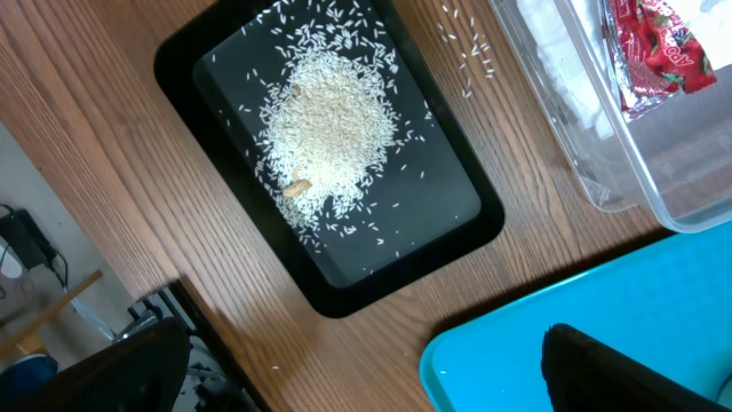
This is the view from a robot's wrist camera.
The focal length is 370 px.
The black tray at (446, 219) is located 26.2 cm from the end effector's fingertips.
The off-center distance of the teal tray at (649, 302) from the gripper centerline is 26.9 cm to the right.
The axial distance from the jaws to the teal tray at (649, 302) is 20.6 cm.
